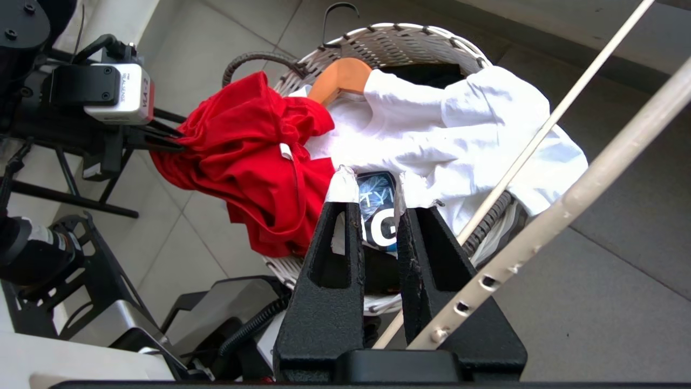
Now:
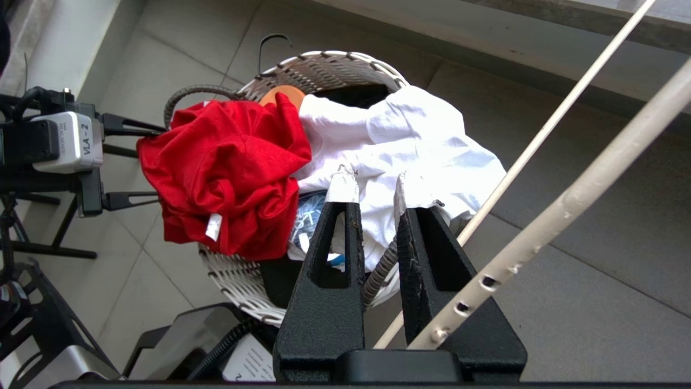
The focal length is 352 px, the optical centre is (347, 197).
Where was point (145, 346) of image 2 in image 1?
[182, 308]
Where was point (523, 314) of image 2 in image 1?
[573, 322]
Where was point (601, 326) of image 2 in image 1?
[663, 347]
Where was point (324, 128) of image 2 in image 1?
[390, 106]
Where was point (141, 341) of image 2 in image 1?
[179, 302]
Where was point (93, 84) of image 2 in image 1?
[145, 47]
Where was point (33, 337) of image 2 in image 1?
[85, 287]
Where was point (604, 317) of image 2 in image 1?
[668, 338]
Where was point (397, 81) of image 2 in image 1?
[479, 60]
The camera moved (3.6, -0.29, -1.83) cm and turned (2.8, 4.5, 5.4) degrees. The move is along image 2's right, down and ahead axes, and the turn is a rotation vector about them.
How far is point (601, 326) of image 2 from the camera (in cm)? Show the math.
Same point in image 1: (663, 347)
Lens distortion: small
Without the rotation = (663, 347) rotated by (-2.8, -4.5, -5.4) degrees = (634, 329)
Parallax in x = 634 - 601 = 33 px
Pixels from centre = 634 - 347 = 287 px
Depth = (focal length · move right - pixels from centre · move ahead) / parallax = (352 · 3.6 - 287 · (-1.83)) / 33 = (1267.2 - (-525.21)) / 33 = 1792.41 / 33 = 54.3 cm
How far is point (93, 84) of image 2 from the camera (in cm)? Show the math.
Same point in image 1: (145, 47)
Lens distortion: small
Without the rotation = (145, 47) rotated by (-2.8, -4.5, -5.4) degrees = (98, 81)
Parallax in x = 98 - 93 = 5 px, too small to triangulate
Depth by eye ≈ 130.6 cm
